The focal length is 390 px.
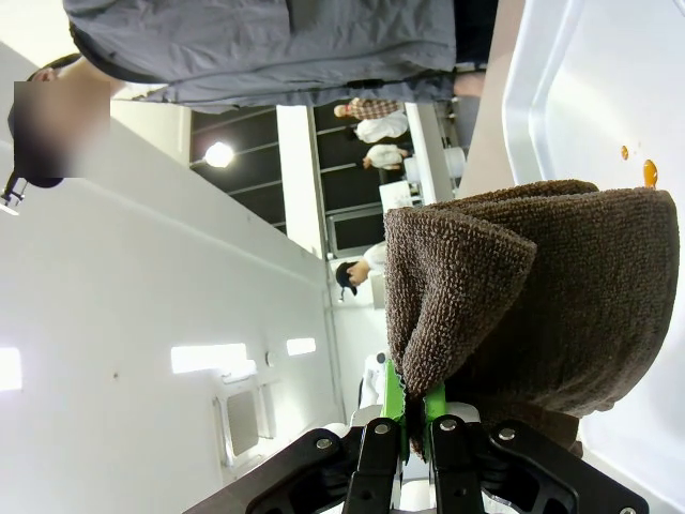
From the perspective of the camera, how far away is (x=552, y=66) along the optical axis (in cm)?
24.6

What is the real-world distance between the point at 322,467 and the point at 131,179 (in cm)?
259.1

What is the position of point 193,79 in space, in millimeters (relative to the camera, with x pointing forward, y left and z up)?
(560, 235, 309)

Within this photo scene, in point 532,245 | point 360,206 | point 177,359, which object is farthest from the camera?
point 360,206

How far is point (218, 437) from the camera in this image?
2.572 metres

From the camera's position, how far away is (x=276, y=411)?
3565 mm

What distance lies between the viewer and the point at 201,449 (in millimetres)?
2346

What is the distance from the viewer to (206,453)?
2.378 meters

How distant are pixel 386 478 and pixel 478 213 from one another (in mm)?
75

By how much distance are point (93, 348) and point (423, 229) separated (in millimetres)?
2073

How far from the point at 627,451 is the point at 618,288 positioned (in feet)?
0.648

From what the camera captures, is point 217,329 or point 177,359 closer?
point 177,359

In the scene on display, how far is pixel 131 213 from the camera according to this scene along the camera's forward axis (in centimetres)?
218.5

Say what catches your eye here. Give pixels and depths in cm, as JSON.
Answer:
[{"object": "cloth", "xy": [535, 290], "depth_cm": 10.8}]

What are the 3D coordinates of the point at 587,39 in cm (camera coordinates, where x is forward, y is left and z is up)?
(18.4, -16.2, 14.9)

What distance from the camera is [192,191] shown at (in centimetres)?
292.7

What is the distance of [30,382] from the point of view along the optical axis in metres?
1.264

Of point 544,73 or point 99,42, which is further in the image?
point 99,42
